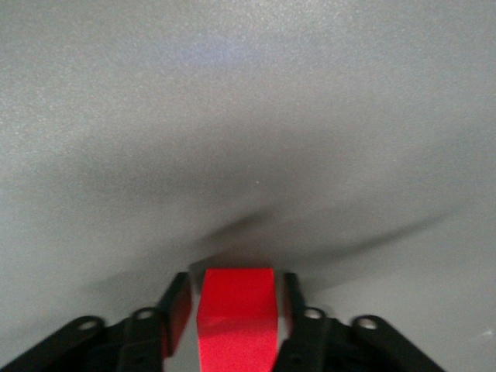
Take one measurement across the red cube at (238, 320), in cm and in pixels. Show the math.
True size ≈ 3.3 cm
Endpoints: (197, 320), (277, 320)
Size in the image = 277 − 197 = 80 px
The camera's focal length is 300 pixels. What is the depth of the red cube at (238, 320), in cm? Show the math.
Depth = focal length × true size / size in the image = 300 × 3.3 / 80 = 12.4 cm
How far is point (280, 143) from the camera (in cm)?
13.3
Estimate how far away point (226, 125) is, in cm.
13.0
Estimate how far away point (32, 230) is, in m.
0.15
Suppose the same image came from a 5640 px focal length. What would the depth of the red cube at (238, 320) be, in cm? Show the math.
Depth = focal length × true size / size in the image = 5640 × 3.3 / 80 = 232.7 cm
